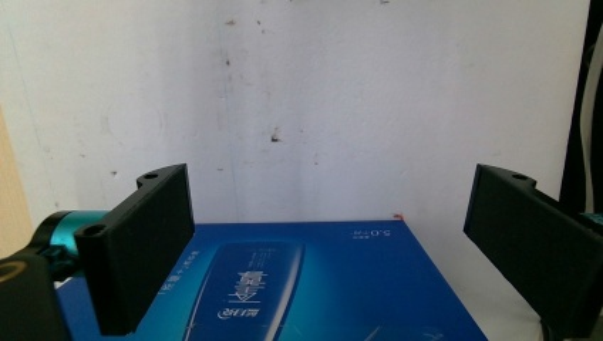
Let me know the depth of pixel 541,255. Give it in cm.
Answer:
7.3 centimetres.
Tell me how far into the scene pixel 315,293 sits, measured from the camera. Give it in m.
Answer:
0.180 metres.
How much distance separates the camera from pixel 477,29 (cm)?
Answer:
24.9 centimetres.
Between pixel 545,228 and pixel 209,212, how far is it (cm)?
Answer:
26.2 centimetres.
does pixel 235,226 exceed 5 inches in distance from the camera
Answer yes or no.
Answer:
Yes.
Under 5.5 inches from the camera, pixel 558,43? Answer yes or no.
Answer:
No.
